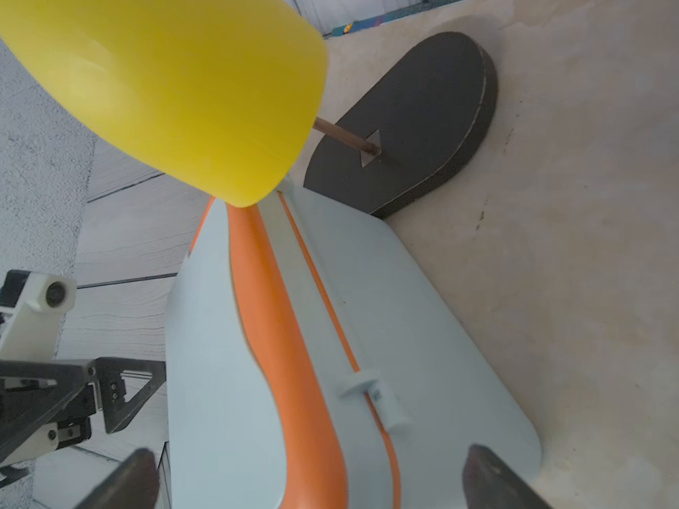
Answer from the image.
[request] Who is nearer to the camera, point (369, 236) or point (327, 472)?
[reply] Point (327, 472)
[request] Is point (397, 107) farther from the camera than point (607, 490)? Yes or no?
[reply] Yes
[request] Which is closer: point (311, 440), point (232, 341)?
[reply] Point (311, 440)
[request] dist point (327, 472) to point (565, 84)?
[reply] 9.6 inches
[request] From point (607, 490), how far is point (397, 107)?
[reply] 10.7 inches
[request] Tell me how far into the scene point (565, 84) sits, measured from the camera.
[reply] 8.9 inches
